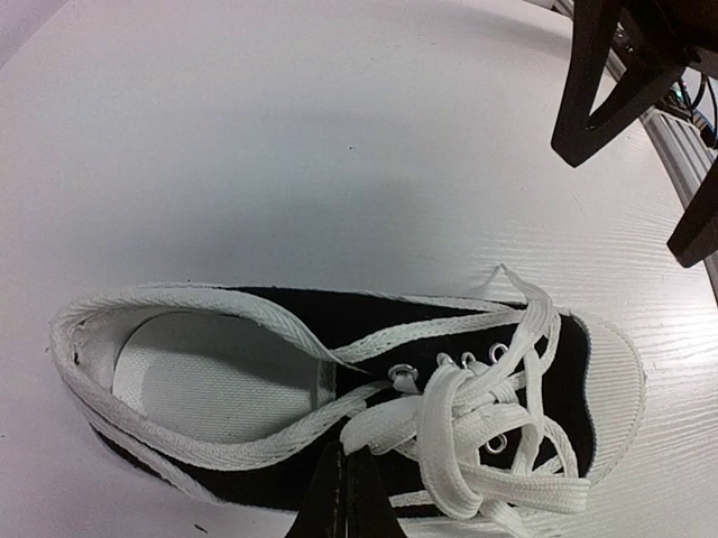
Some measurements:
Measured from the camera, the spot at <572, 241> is 22.1 centimeters away.
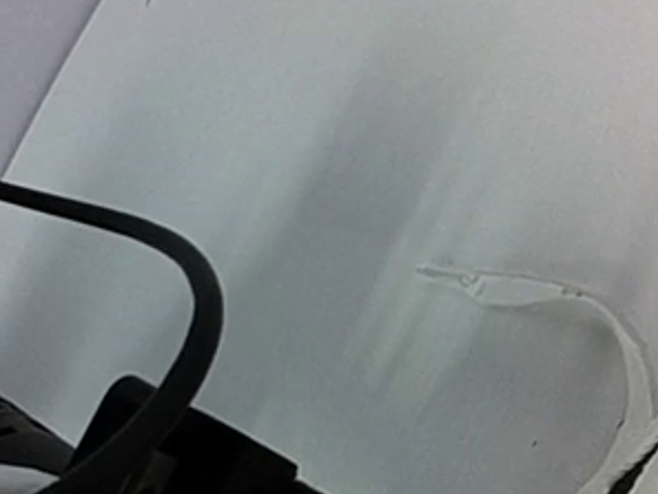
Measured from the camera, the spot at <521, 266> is 24.8 centimeters away.
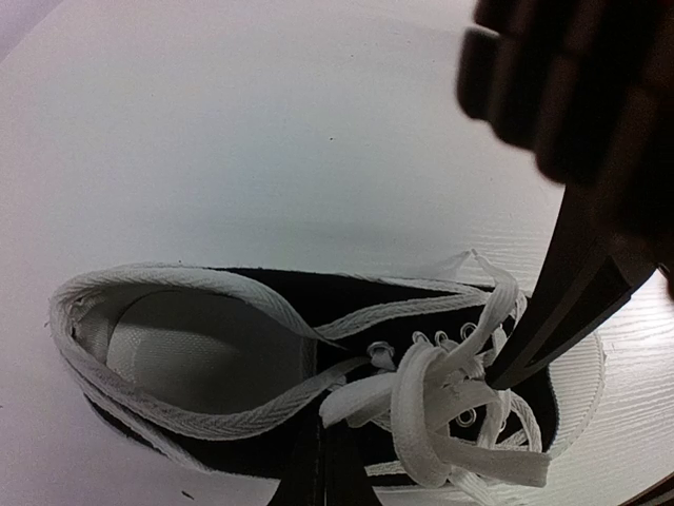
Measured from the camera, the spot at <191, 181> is 20.7 centimeters away.
